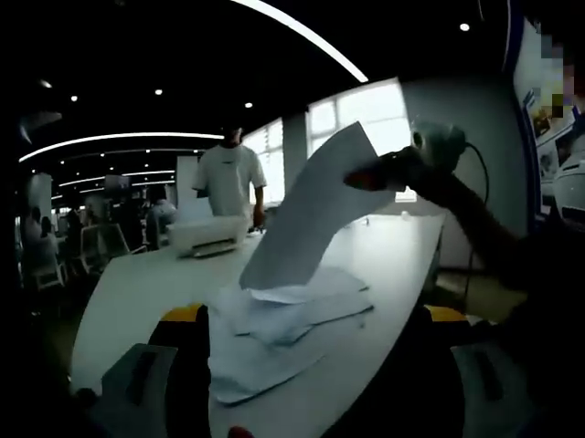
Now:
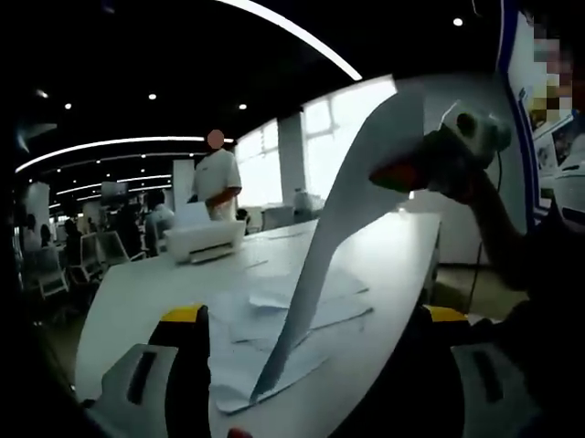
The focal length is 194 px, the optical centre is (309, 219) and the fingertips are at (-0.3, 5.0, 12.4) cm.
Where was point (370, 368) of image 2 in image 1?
[370, 363]
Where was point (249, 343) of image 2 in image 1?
[251, 336]
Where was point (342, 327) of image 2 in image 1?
[343, 323]
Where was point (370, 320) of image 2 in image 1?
[370, 317]
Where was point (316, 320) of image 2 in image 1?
[317, 316]
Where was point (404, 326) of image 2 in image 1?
[404, 324]
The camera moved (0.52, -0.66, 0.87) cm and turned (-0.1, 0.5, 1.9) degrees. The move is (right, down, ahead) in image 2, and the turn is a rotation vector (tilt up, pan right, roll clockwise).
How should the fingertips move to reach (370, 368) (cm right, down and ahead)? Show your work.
Same point in image 1: (370, 363)
Lens distortion: too large to triangulate
Depth by eye ≈ 19.7 cm
Right of the camera ≈ 8.4 cm
Down from the camera ≈ 20.6 cm
Offset = (right, down, depth) - fingertips = (8.4, 20.6, 19.7) - (-0.3, 5.0, 12.4) = (8.7, 15.6, 7.3) cm
Between the fingers? no
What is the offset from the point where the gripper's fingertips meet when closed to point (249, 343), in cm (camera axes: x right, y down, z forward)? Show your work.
Same point in image 1: (251, 336)
Lens distortion: too large to triangulate
Depth by eye ≈ 26.8 cm
Right of the camera ≈ -10.2 cm
Down from the camera ≈ 21.3 cm
Offset = (right, down, depth) - fingertips = (-10.2, 21.3, 26.8) - (-0.3, 5.0, 12.4) = (-9.9, 16.3, 14.4) cm
Between the fingers? no
